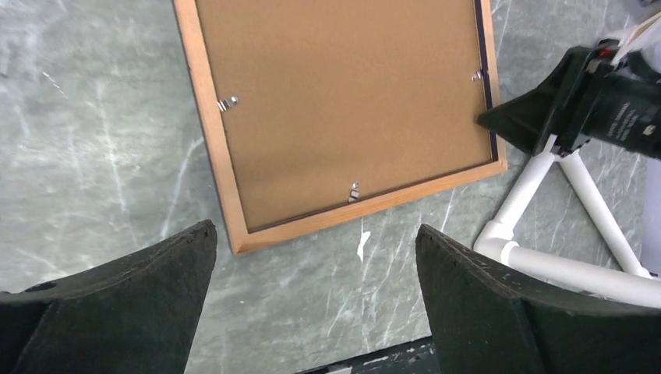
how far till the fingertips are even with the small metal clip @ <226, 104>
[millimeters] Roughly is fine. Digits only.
147
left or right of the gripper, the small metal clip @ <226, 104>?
left
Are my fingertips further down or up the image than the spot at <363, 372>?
up
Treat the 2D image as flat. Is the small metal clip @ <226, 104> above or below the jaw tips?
above
